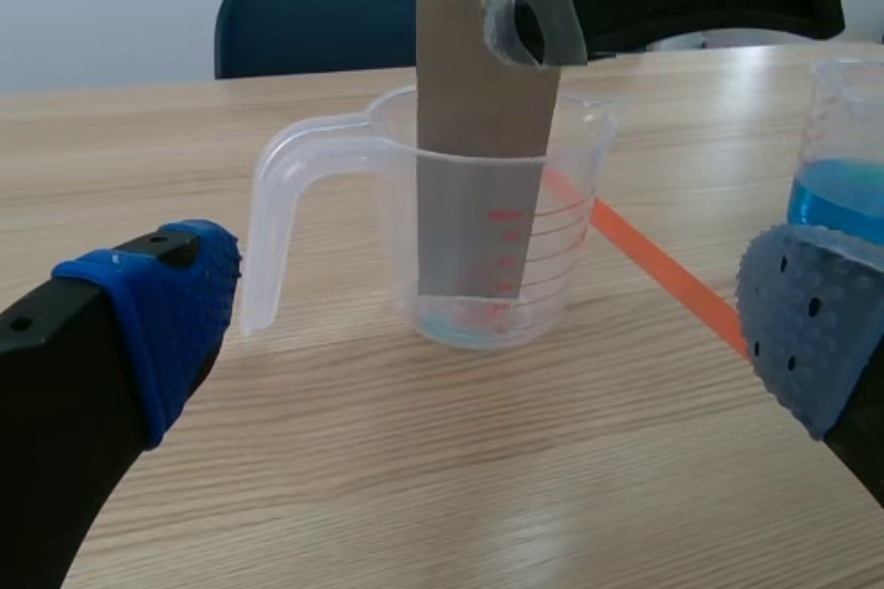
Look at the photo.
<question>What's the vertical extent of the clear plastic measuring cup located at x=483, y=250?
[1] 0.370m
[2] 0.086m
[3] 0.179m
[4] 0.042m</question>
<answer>[2]</answer>
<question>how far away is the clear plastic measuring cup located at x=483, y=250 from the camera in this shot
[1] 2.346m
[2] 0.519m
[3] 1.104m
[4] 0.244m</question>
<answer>[4]</answer>
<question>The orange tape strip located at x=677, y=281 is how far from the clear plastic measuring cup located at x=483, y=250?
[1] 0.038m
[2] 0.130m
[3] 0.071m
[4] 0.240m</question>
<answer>[2]</answer>
